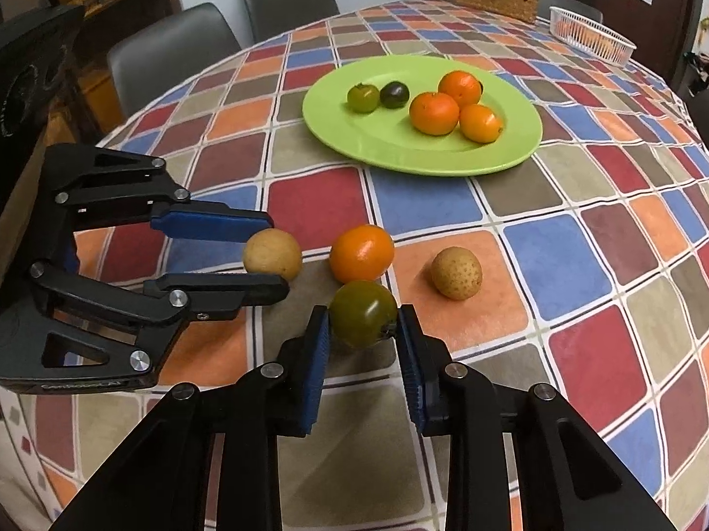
Input: Which way in the image would the larger tan fruit located at (273,255) need to slide to cover the small tan fruit located at (456,273), right or left?
Output: right
Input: If this photo were rotated 90 degrees counterclockwise, would the small tan fruit located at (456,273) end up above or below the larger tan fruit located at (273,255)?
Output: above
Input: Say the wicker box located at (496,0) is blown leftward. Does it drift toward the edge or the middle of the image?
Output: the middle
